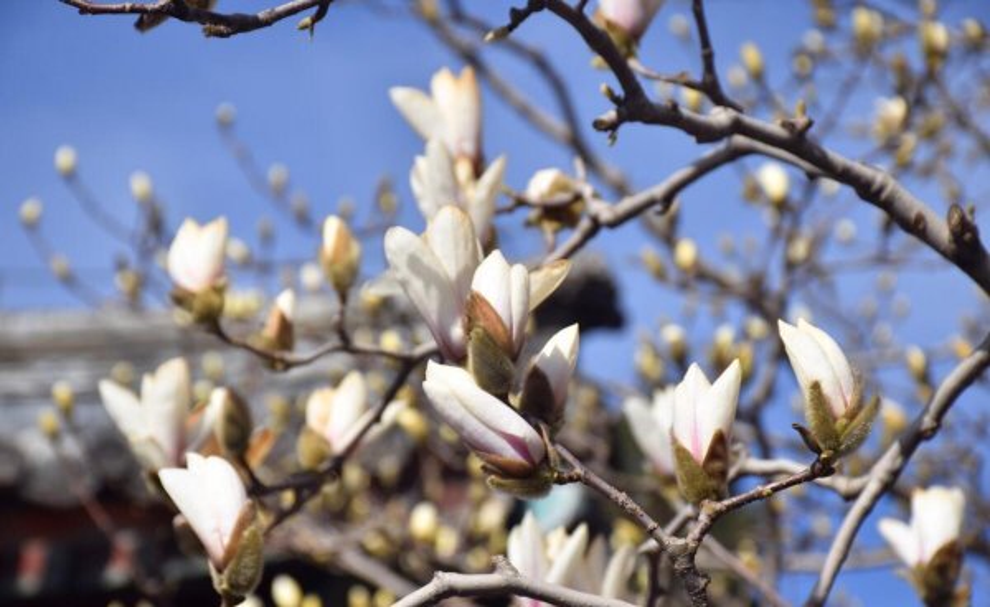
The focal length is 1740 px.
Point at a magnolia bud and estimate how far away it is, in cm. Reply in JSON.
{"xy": [340, 254], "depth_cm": 90.5}
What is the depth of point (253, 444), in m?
0.878
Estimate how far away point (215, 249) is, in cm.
90.3
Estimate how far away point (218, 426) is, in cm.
85.2
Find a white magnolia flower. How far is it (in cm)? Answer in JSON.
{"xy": [438, 274], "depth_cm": 73.1}
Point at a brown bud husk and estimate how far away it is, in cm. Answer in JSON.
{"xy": [842, 426], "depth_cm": 67.1}
